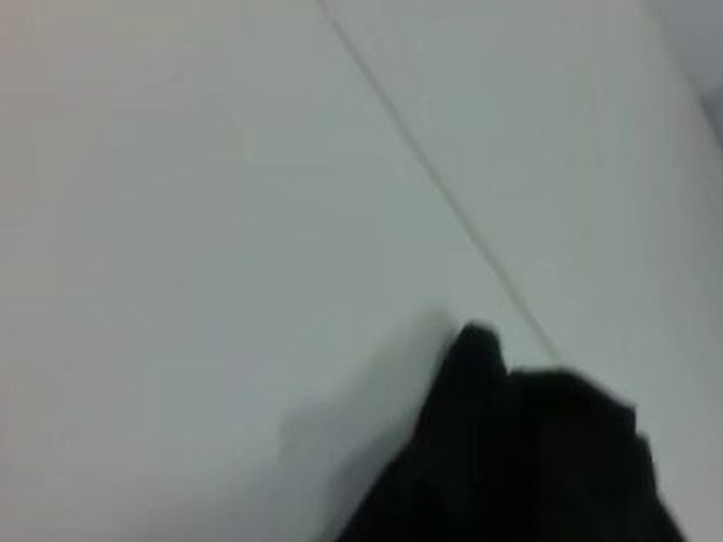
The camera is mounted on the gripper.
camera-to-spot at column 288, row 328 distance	0.273 m
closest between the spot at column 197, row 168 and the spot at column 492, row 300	the spot at column 197, row 168
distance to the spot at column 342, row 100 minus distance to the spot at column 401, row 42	-0.065 m
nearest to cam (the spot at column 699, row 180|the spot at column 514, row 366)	the spot at column 514, row 366
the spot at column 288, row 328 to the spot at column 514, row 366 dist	0.135 m
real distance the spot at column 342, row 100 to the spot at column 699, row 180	0.511 m
